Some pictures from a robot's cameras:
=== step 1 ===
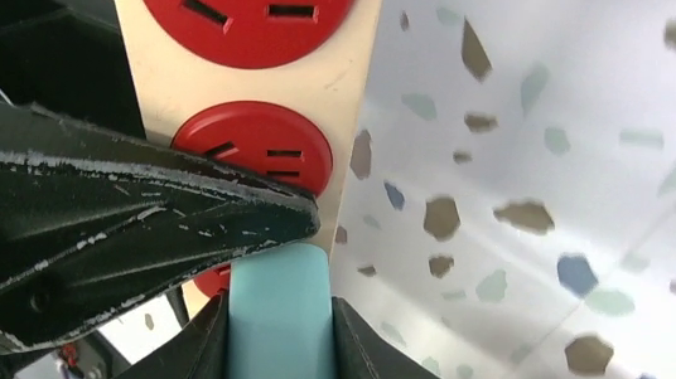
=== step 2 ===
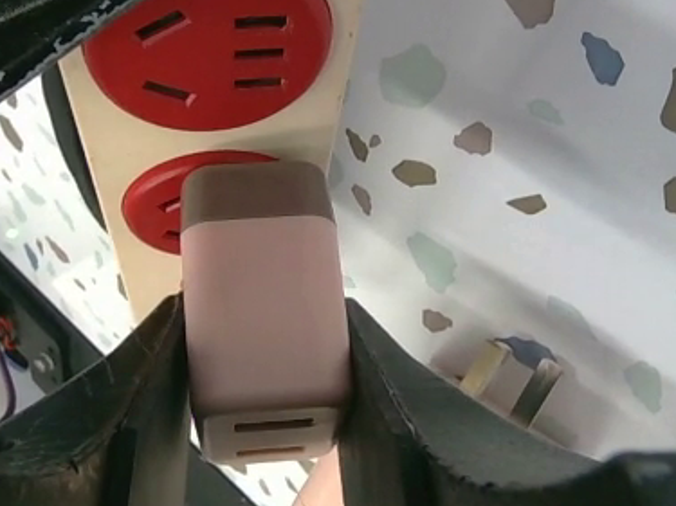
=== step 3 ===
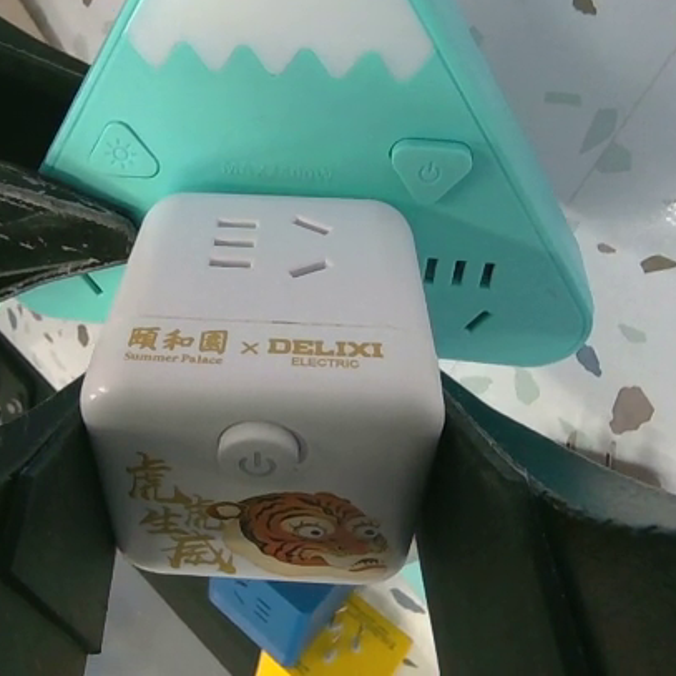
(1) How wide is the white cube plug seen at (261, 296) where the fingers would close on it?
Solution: 0.054 m
